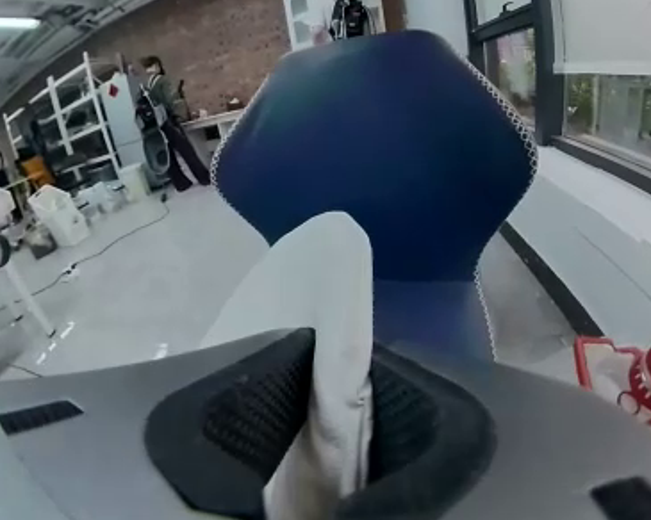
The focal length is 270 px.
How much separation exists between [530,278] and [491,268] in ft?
0.58

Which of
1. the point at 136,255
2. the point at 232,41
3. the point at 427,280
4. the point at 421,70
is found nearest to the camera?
the point at 421,70

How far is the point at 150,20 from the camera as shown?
243.6cm

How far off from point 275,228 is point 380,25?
3128 mm

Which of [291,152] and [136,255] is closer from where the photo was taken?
[291,152]

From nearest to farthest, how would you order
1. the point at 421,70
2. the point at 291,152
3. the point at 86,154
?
the point at 421,70, the point at 291,152, the point at 86,154

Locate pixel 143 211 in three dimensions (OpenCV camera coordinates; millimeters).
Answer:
(-1993, -453, 2612)

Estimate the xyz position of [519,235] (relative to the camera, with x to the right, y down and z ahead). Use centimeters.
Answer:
(87.8, -7.2, 107.3)

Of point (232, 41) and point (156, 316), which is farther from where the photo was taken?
point (232, 41)

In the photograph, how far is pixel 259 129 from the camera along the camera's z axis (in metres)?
0.38

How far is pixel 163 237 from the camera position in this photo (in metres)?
1.97

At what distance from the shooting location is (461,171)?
1.006ft

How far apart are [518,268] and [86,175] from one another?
5.21m

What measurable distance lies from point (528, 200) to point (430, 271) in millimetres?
888

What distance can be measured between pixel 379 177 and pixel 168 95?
3.30 metres

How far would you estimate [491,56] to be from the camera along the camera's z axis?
4.956ft

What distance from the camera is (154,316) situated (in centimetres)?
123.5

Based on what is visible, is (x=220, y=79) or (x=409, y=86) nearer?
(x=409, y=86)

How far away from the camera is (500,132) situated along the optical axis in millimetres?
263

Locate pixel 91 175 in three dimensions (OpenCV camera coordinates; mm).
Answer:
(-3577, -1089, 3226)

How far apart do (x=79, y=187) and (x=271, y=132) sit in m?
4.74

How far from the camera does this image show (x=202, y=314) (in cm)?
121.3

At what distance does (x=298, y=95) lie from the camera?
0.35 m
